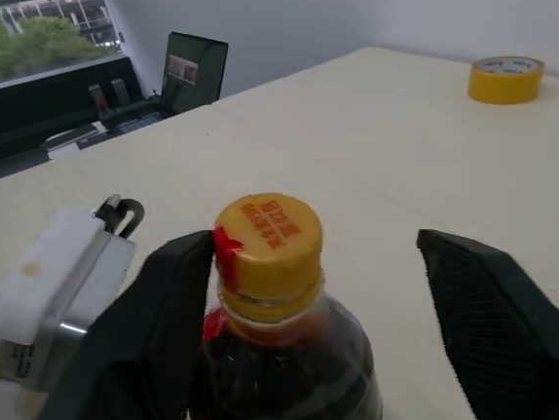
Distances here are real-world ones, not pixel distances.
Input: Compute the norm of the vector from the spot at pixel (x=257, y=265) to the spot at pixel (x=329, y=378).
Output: 4 centimeters
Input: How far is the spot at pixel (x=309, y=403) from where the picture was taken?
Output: 10 centimeters
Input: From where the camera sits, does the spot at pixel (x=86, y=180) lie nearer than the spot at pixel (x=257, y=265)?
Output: no
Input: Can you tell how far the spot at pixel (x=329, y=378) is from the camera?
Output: 10 centimeters
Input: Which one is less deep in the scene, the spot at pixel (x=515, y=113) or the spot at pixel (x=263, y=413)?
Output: the spot at pixel (x=263, y=413)
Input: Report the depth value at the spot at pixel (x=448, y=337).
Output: 9 centimeters
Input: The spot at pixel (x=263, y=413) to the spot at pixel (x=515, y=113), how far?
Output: 49 centimeters
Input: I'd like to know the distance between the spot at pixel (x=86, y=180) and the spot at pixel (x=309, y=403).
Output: 47 centimeters
